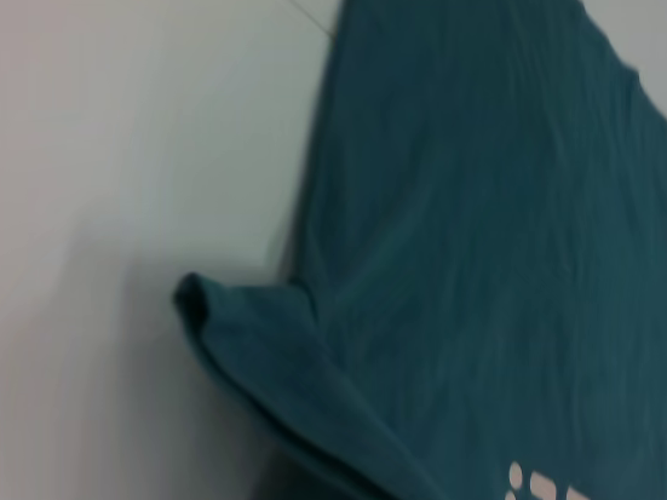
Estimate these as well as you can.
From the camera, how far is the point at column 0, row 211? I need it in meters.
0.231 m.
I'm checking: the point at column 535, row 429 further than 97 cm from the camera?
No.
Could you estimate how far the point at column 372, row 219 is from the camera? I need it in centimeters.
36.7 cm.
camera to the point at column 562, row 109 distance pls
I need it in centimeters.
58.4 cm.
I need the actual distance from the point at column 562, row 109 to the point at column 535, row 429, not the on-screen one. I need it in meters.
0.271 m.
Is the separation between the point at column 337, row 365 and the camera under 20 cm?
No.
